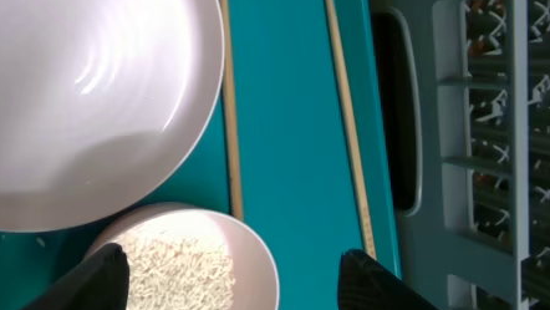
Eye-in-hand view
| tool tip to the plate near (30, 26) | 17.4 centimetres |
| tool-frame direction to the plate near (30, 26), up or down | up |
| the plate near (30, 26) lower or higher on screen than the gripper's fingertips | higher |
